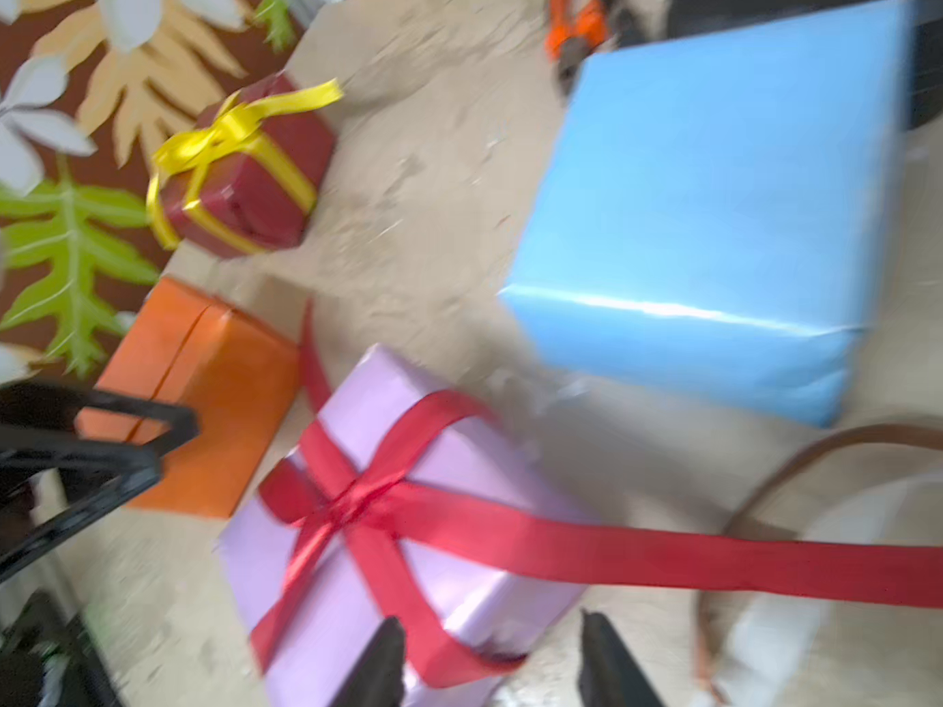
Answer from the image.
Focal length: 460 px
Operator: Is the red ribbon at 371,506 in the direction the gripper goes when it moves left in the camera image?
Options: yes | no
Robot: yes
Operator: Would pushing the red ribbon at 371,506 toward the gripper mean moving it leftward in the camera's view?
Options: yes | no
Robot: no
